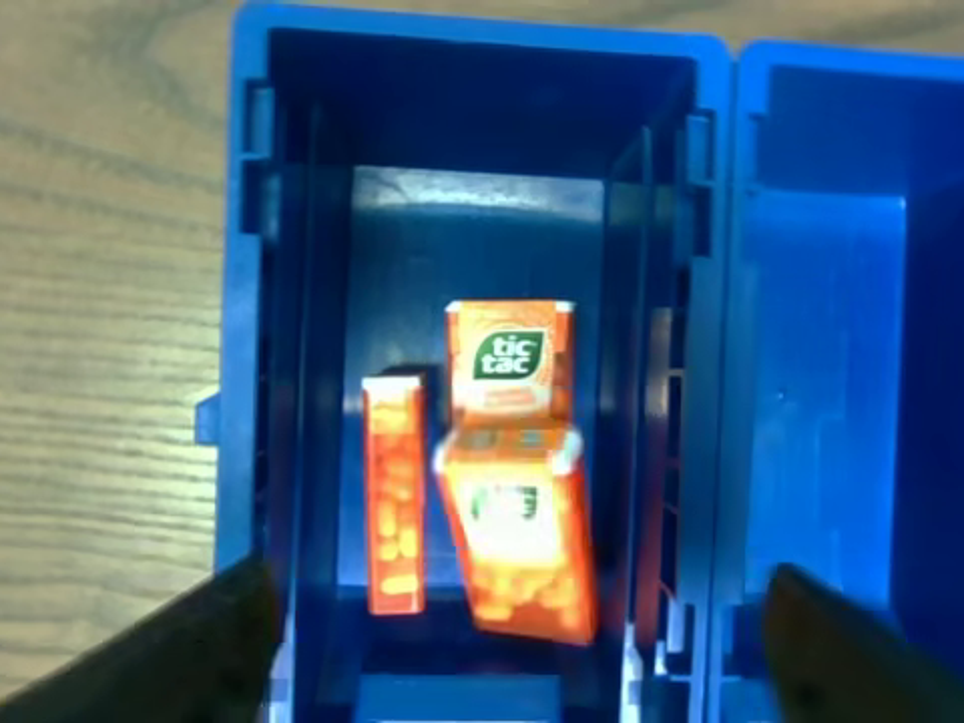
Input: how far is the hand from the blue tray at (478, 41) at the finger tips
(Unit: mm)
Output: approximately 105 millimeters
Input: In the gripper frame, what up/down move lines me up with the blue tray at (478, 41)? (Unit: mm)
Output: 74 millimeters up
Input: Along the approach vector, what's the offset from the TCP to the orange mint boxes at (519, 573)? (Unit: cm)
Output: approximately 6.3 centimeters
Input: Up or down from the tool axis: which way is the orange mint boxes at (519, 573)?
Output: down
